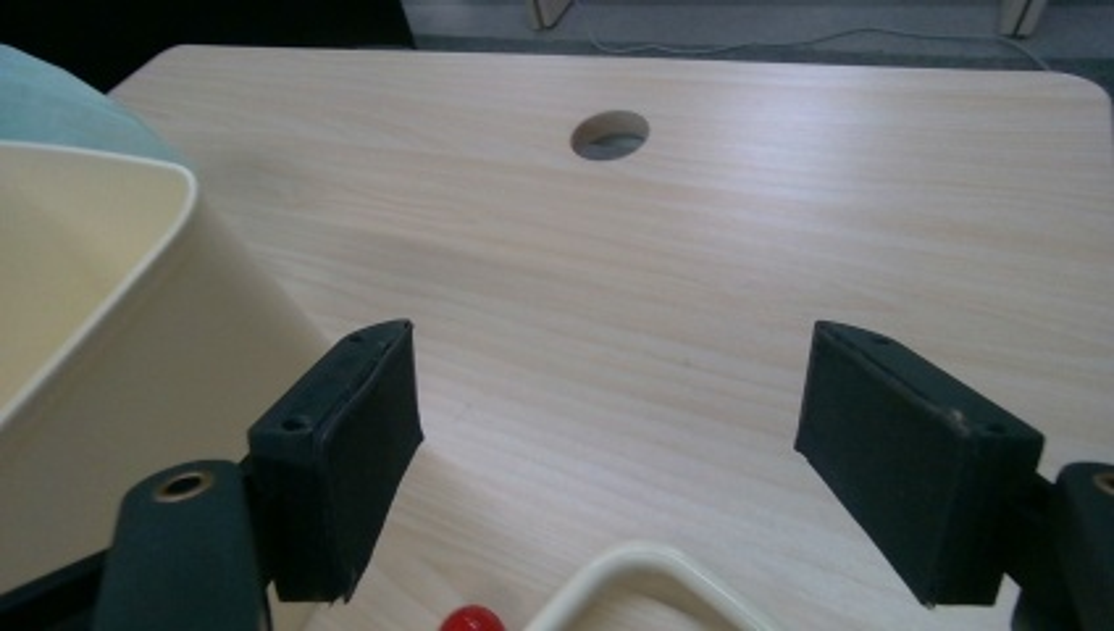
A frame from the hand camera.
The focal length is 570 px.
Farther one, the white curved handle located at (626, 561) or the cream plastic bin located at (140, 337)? It would be the white curved handle.
